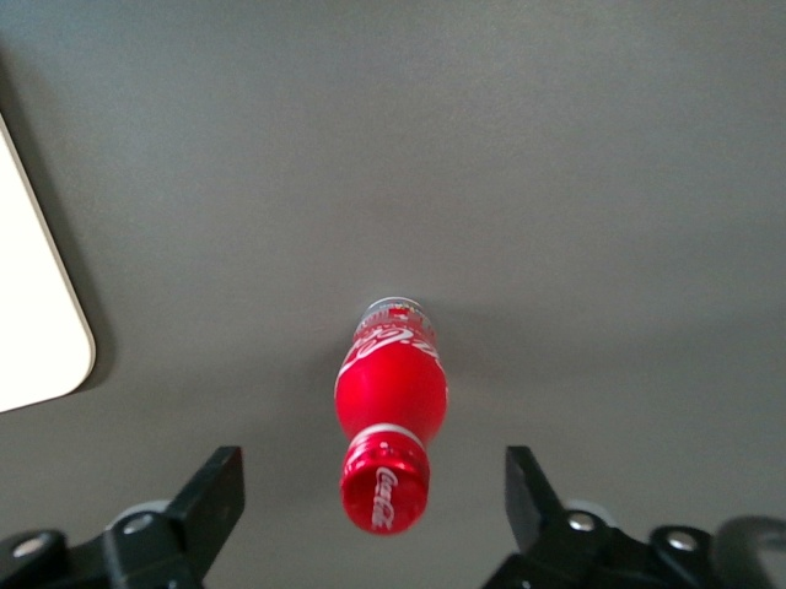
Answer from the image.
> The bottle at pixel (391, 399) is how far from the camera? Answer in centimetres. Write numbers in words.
eighteen centimetres
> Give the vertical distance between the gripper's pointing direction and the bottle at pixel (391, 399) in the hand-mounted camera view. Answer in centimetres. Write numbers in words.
up by one centimetre
